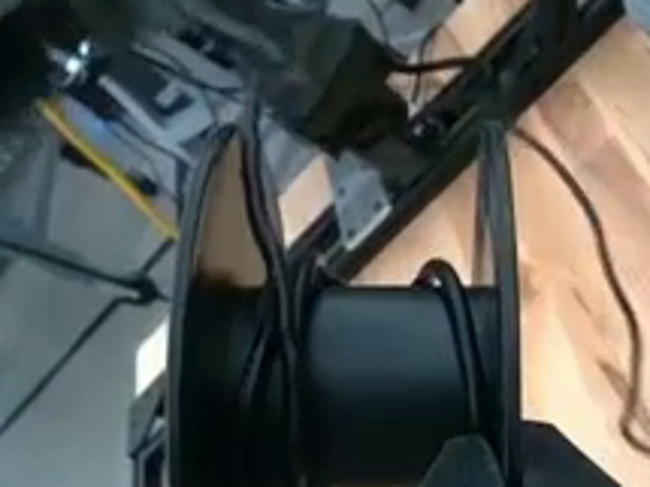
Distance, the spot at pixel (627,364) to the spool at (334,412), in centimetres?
Straight line: 43.0 centimetres.
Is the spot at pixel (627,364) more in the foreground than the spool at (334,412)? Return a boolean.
False
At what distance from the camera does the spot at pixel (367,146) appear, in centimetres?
I'd estimate 71.9 centimetres.
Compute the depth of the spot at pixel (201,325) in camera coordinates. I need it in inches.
4.6 inches from the camera.
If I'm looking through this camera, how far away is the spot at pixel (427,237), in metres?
It's about 0.719 metres away.
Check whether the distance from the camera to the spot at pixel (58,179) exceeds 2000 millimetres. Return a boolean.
True
